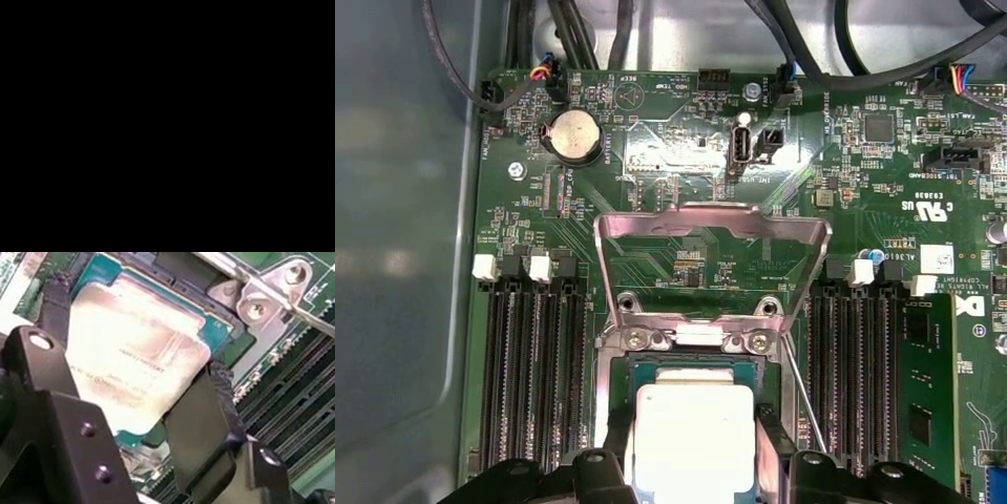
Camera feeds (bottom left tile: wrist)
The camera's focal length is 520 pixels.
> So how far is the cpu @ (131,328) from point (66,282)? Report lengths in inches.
~0.9 in
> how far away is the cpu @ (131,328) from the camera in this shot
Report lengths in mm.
~141 mm
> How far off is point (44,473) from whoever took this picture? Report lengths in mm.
~78 mm
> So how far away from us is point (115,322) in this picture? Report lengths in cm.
~14.0 cm
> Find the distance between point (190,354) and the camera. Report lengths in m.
~0.147 m
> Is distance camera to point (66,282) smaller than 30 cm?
yes
